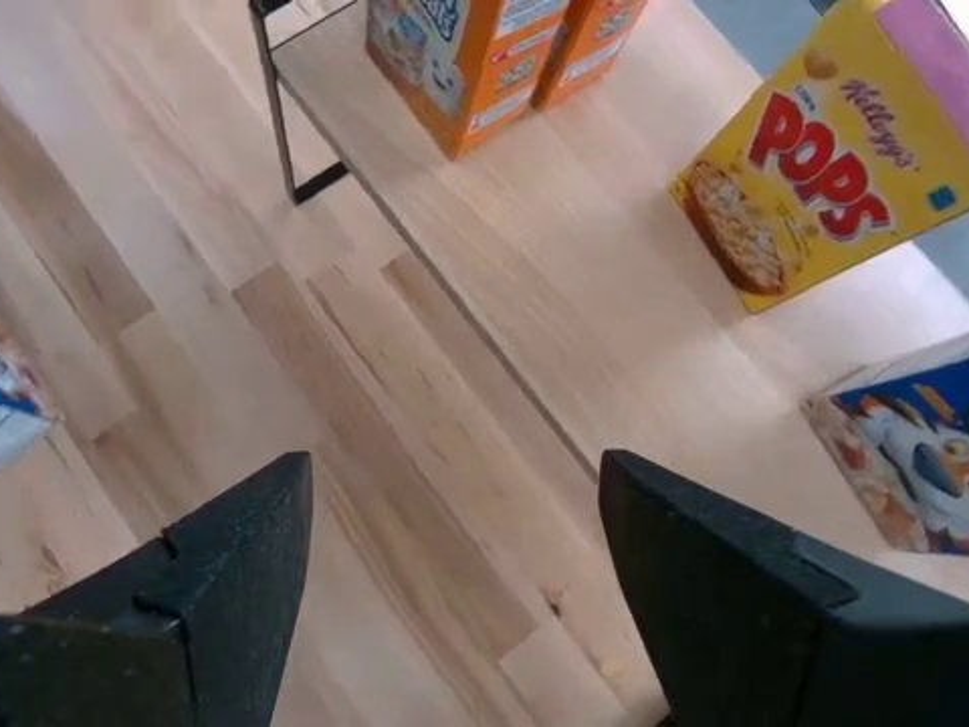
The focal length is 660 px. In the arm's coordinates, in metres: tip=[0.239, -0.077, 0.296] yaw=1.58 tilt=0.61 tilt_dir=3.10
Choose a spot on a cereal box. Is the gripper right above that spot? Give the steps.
Cereal box: at (877, 140)
Where the gripper would land: (400, 516)
Offset right in the picture ≈ 0.142 m
Offset up in the picture ≈ 0.110 m
Picture right, in the arm's axes = (cos(yaw), sin(yaw)) = (cos(1.58), sin(1.58)) = (-0.009, 1.000)
Picture up, in the arm's axes = (-sin(yaw), cos(yaw)) = (-1.000, -0.009)
Move = offset right · picture right + offset up · picture up = 0.142 · (-0.009, 1.000) + 0.110 · (-1.000, -0.009) = (-0.111, 0.141) m
New position = tip + move = (0.239, -0.077) + (-0.111, 0.141) = (0.128, 0.064) m
Length of the move = √((-0.111)² + 0.141²) = 0.179 m
Lined up (within 0.02 m)? 0.179 ≥ 0.02, so no
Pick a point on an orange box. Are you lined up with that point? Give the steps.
Orange box: at (459, 51)
Where the gripper would land: (400, 516)
Offset right in the picture ≈ 0.013 m
Offset up in the picture ≈ 0.163 m
Picture right, in the arm's axes = (cos(yaw), sin(yaw)) = (cos(1.58), sin(1.58)) = (-0.009, 1.000)
Picture up, in the arm's axes = (-sin(yaw), cos(yaw)) = (-1.000, -0.009)
Move = offset right · picture right + offset up · picture up = 0.013 · (-0.009, 1.000) + 0.163 · (-1.000, -0.009) = (-0.163, 0.012) m
New position = tip + move = (0.239, -0.077) + (-0.163, 0.012) = (0.076, -0.065) m
Length of the move = √((-0.163)² + 0.012²) = 0.163 m
Lined up (within 0.02 m)? 0.163 ≥ 0.02, so no
